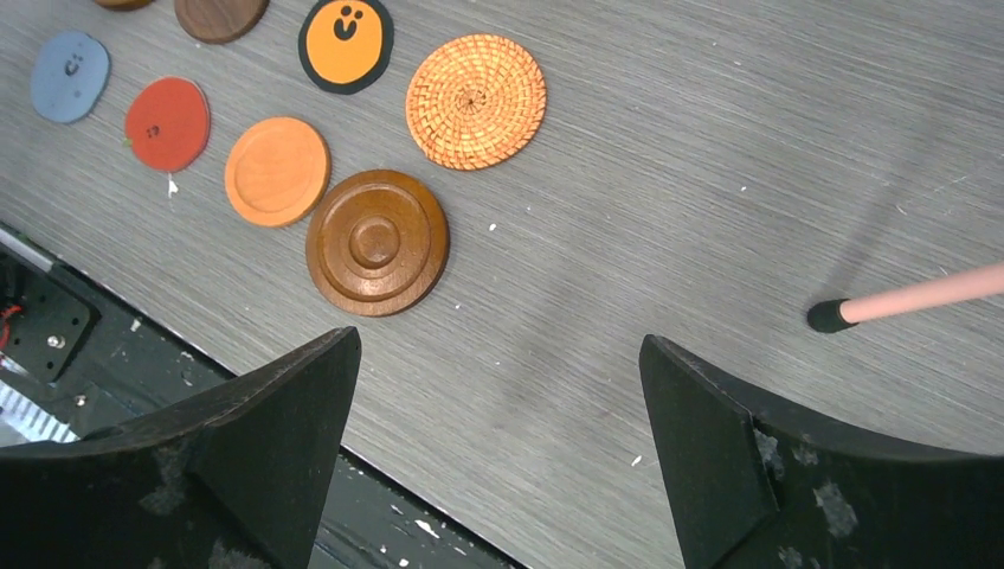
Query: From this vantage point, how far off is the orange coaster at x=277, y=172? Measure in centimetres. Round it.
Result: 40
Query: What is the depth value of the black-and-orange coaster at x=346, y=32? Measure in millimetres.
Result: 413
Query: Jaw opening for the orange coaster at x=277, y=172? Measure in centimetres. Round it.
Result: 9
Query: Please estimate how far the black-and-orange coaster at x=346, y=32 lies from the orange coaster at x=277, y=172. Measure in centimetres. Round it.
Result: 13
